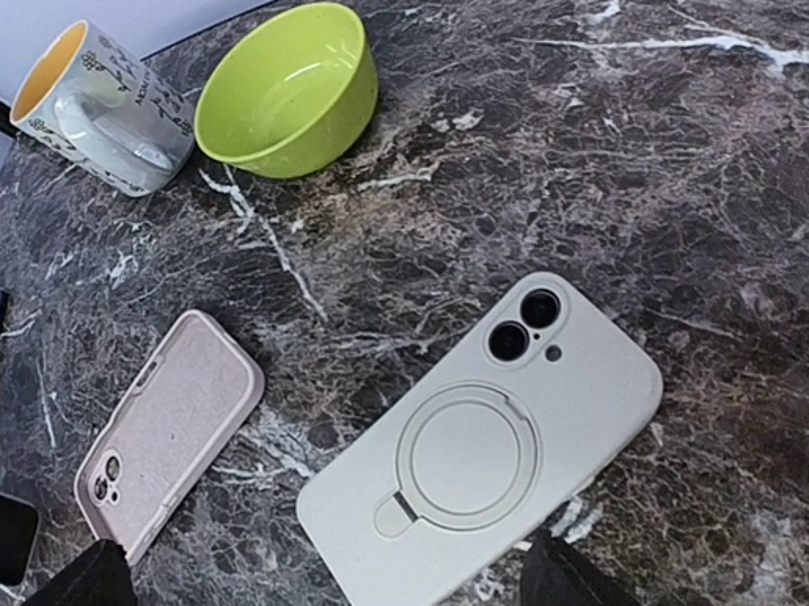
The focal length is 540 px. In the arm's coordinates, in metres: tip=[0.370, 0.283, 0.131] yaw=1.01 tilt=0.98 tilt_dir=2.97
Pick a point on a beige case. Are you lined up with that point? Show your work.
Beige case: at (195, 390)
Where the gripper would land, going straight down: (474, 548)
Offset right in the picture ≈ -0.150 m
Offset up in the picture ≈ 0.085 m
Picture right, in the arm's axes = (cos(yaw), sin(yaw)) = (cos(1.01), sin(1.01)) = (0.532, 0.847)
Picture up, in the arm's axes = (-sin(yaw), cos(yaw)) = (-0.847, 0.532)
Move = offset right · picture right + offset up · picture up = -0.150 · (0.532, 0.847) + 0.085 · (-0.847, 0.532) = (-0.152, -0.082) m
Goal = tip + move = (0.370, 0.283) + (-0.152, -0.082) = (0.218, 0.201) m
Length of the move = √((-0.152)² + (-0.082)²) = 0.173 m
Lined up (within 0.02 m)? 0.173 ≥ 0.02, so no
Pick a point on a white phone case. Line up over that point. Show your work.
White phone case: at (492, 441)
Where the gripper would land, going straight down: (474, 548)
Offset right in the picture ≈ 0.010 m
Offset up in the picture ≈ 0.039 m
Picture right, in the arm's axes = (cos(yaw), sin(yaw)) = (cos(1.01), sin(1.01)) = (0.532, 0.847)
Picture up, in the arm's axes = (-sin(yaw), cos(yaw)) = (-0.847, 0.532)
Move = offset right · picture right + offset up · picture up = 0.010 · (0.532, 0.847) + 0.039 · (-0.847, 0.532) = (-0.028, 0.029) m
Goal = tip + move = (0.370, 0.283) + (-0.028, 0.029) = (0.342, 0.312) m
Length of the move = √((-0.028)² + 0.029²) = 0.040 m
Lined up before moving (within 0.02 m)? 0.040 ≥ 0.02, so no
